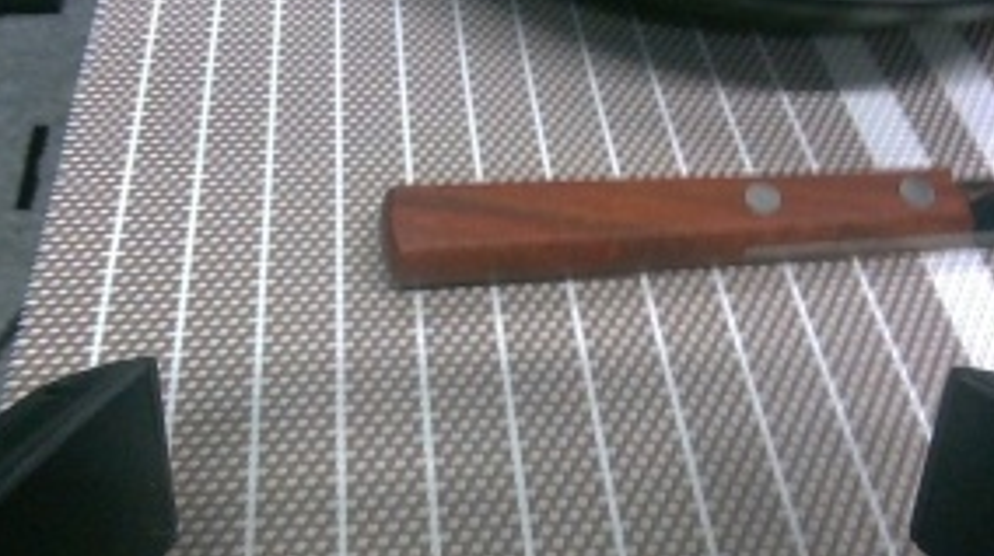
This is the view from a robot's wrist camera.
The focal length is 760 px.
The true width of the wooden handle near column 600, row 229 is 1.5cm.
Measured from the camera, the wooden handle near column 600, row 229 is 12.3cm away.
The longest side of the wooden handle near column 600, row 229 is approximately 10.1cm.
